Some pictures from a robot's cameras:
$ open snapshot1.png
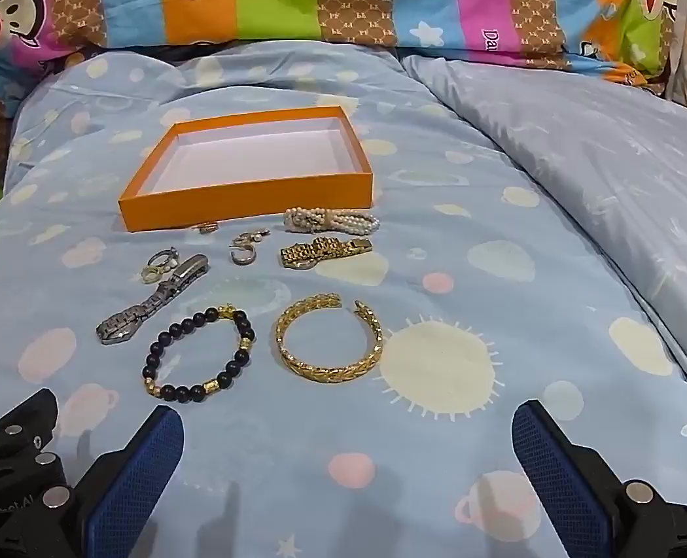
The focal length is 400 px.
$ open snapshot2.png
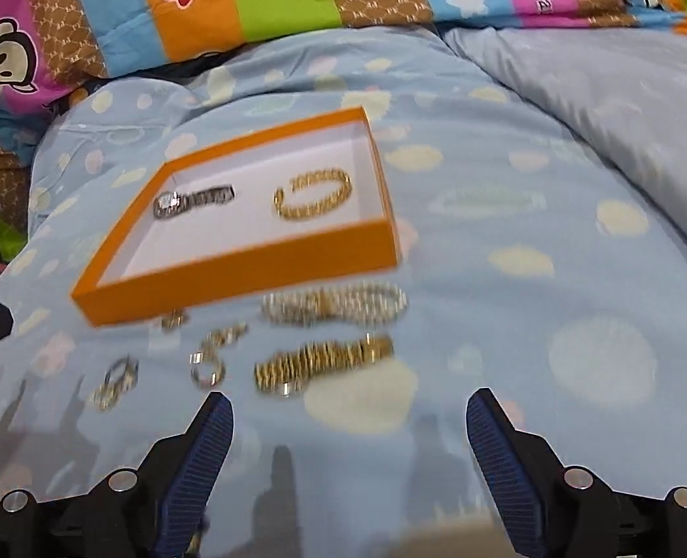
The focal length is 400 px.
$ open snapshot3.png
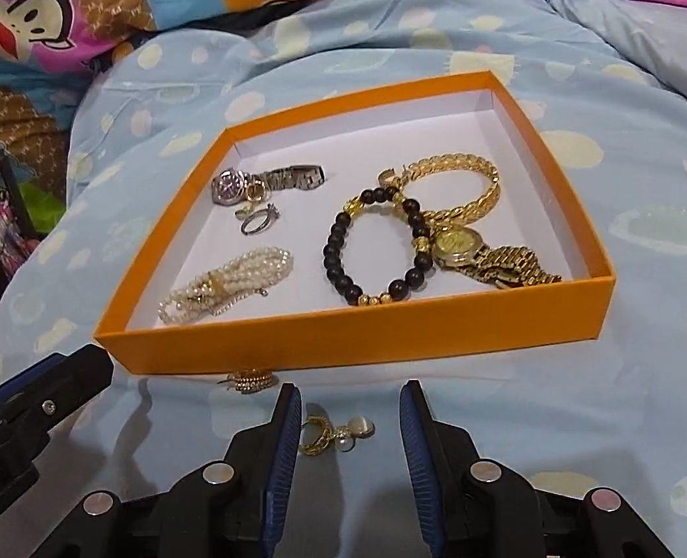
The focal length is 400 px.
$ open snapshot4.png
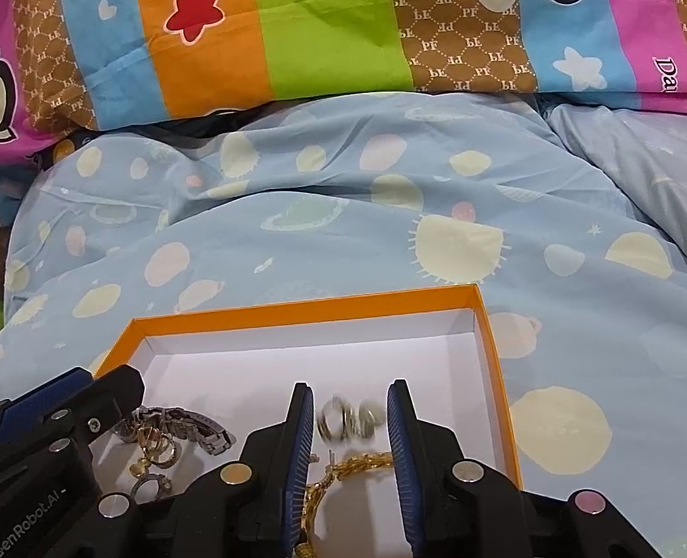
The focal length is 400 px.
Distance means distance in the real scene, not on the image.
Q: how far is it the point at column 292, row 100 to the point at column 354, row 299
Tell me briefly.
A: roughly 314 mm
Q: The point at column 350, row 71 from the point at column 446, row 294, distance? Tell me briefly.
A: 308 mm or so.
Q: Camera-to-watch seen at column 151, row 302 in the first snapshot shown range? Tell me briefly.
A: 242 mm from the camera.
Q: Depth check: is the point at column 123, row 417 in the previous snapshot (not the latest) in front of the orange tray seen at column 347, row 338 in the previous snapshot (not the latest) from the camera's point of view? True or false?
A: False
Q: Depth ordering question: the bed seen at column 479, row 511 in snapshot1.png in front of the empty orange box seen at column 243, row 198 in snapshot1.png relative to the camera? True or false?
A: True
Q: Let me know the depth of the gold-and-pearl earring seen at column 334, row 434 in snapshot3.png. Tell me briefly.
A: 128 mm.
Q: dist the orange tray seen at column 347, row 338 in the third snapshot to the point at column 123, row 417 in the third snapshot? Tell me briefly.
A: Looks like 114 mm.
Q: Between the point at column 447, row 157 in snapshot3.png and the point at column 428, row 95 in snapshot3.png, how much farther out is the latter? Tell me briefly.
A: That's about 44 mm.
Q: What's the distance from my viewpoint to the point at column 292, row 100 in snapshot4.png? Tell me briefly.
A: Looks like 424 mm.
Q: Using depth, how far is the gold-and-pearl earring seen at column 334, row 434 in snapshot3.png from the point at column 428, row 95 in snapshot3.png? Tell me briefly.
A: About 235 mm apart.
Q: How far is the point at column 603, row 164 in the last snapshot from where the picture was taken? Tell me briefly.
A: Approximately 304 mm.
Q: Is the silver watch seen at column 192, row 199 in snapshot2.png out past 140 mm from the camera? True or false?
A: True
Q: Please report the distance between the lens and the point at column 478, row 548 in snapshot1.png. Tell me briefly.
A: That's 131 mm.
